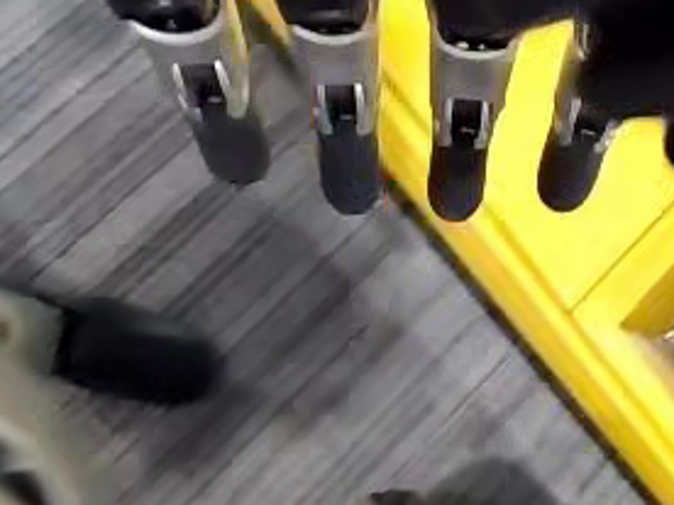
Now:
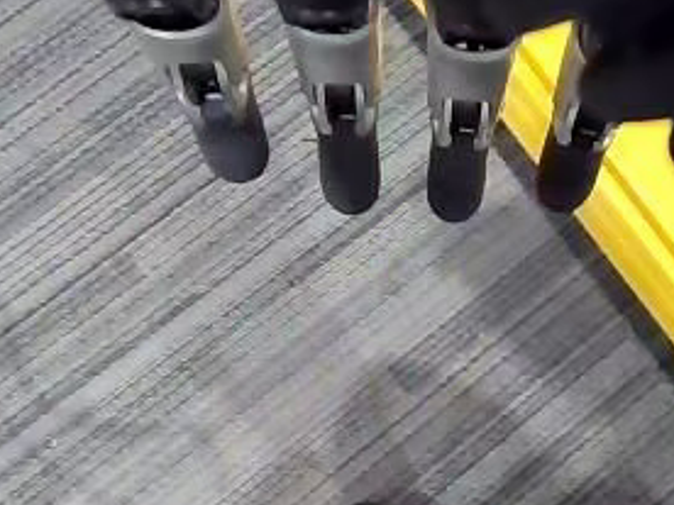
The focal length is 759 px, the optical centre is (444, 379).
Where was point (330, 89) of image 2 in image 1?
on the gripper
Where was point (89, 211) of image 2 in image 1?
out of view
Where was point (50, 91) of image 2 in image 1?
out of view
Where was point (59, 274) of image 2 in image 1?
out of view
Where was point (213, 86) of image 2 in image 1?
on the gripper
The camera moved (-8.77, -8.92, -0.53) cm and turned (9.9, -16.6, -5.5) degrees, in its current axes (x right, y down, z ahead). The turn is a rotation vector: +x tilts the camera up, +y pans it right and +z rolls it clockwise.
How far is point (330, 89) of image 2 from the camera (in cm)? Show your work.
Match in image 1: it moves with the camera, so can't triangulate
Depth ≈ 14.8 cm
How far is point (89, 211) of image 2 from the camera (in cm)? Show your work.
Match in image 1: out of view, so can't triangulate
Depth ≈ 63.1 cm
